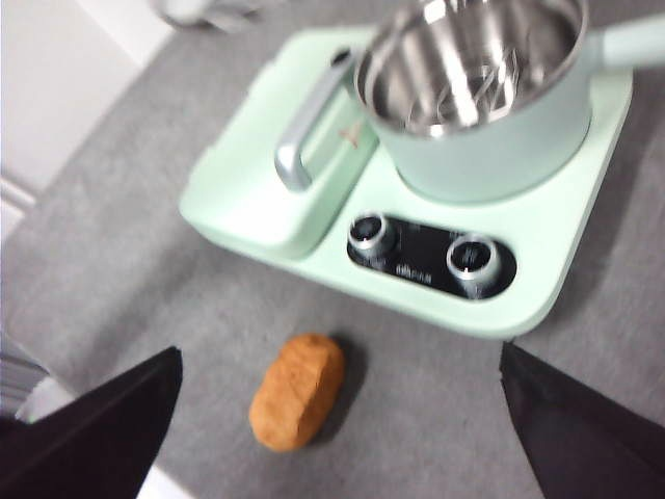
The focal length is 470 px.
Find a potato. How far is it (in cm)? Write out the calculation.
Position in the image: (296, 391)
Edges: (269, 448), (327, 336)
Size in the image = √((327 - 269)² + (448 - 336)²) = 126 px
Physical size ≈ 9.3 cm
Depth = focal length · physical size / size in the image = 470 · 9.3 / 126 = 34.7 cm
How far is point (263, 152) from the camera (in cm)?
44.3
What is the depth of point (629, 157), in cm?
37.7
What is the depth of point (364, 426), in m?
0.36
